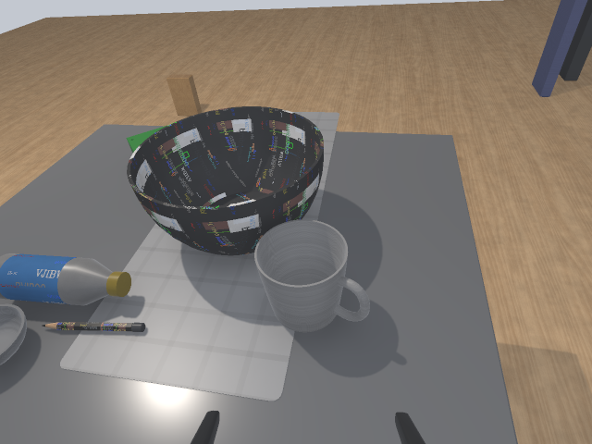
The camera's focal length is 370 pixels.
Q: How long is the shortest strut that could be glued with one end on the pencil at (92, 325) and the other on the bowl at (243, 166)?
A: 4.0 in
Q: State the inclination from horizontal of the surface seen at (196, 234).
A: 78 degrees
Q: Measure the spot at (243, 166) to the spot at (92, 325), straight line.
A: 12.5 in
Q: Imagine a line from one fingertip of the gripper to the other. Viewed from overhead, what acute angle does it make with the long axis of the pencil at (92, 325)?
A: 3 degrees
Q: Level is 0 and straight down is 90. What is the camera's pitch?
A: 41 degrees
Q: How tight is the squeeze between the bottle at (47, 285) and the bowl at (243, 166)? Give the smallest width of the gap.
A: 2.6 in
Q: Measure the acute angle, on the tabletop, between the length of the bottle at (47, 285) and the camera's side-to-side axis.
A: 8 degrees
